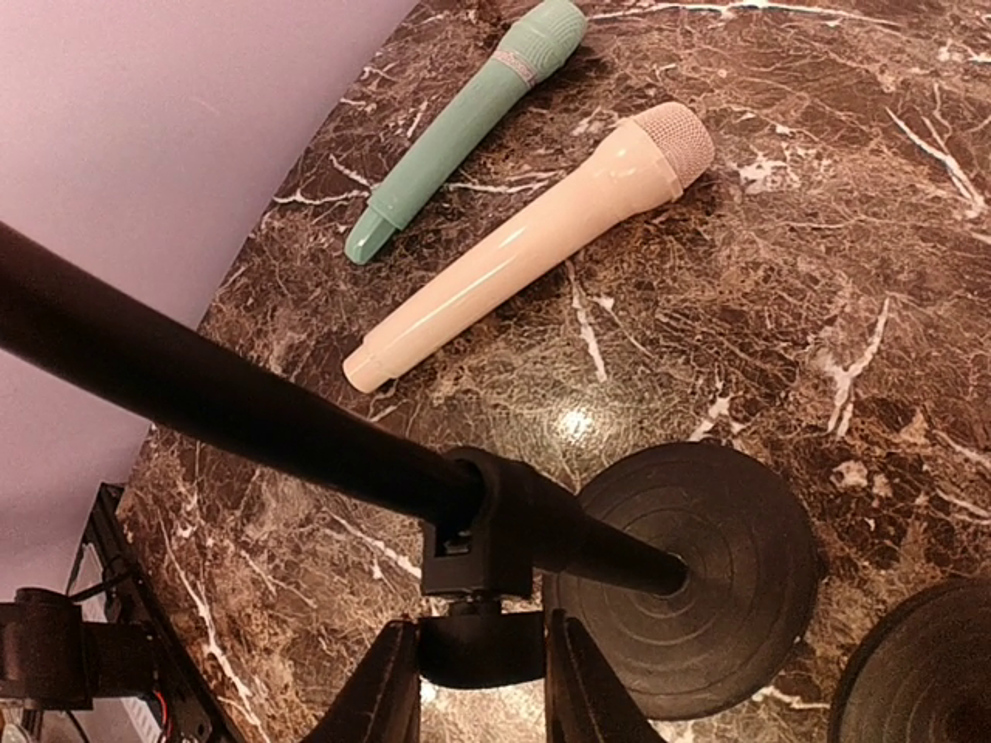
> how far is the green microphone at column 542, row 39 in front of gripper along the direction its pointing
30.4 centimeters
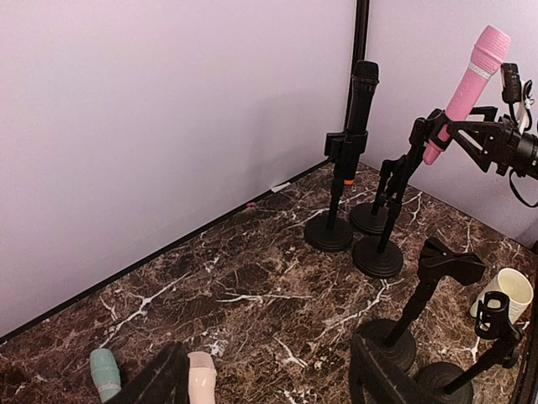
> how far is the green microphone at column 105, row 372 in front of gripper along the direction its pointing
13.3 centimeters
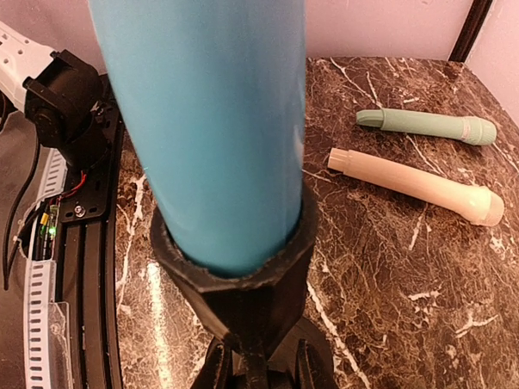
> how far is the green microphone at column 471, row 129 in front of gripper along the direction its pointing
30.5 centimeters
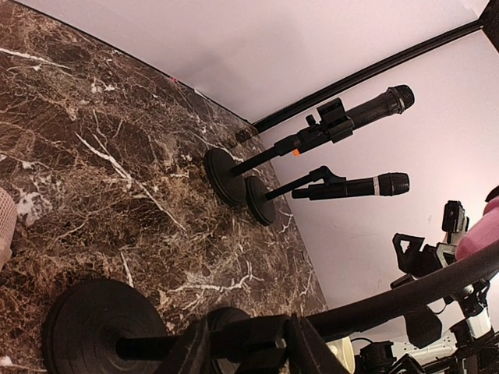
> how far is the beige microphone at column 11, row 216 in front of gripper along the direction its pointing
3.3 centimeters
